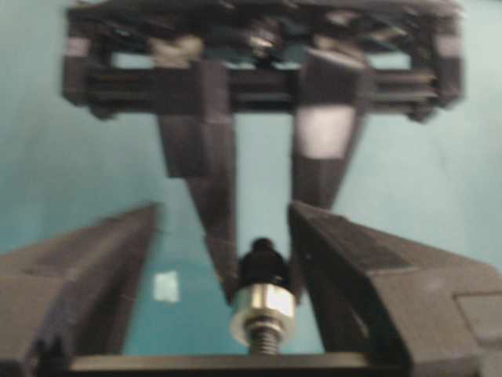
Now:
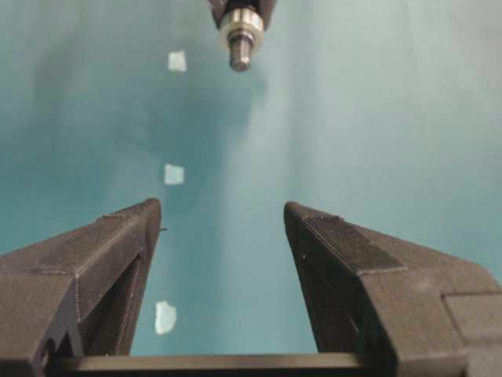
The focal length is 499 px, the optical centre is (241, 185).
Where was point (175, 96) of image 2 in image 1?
[159, 332]
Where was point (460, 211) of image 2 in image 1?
out of view
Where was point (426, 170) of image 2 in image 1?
out of view
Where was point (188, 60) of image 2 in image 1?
[179, 275]
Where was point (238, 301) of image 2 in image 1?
out of view
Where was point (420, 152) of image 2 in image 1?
out of view
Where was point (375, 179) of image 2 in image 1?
out of view
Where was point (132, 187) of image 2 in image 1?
out of view
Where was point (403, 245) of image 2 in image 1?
on the gripper
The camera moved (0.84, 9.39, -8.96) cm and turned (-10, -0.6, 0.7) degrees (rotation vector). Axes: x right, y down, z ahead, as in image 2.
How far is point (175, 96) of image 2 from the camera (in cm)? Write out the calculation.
Same point in image 1: (159, 332)
Lens distortion: small
Corrected for the turn = (159, 332) rotated by (10, 0.6, -0.7) degrees = (168, 242)
Disparity in y = 242 - 96 = 146 px
Pixels from centre = 242 - 185 = 57 px
Depth = (focal length × move down - pixels from centre × move ahead) / disparity = (499 × 9.39 - 57 × (-8.96)) / 146 = (4685.61 - (-510.72)) / 146 = 5196.33 / 146 = 35.6 cm
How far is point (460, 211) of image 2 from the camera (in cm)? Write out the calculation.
Same point in image 1: out of view, so can't triangulate
Estimated depth ≈ 34.7 cm
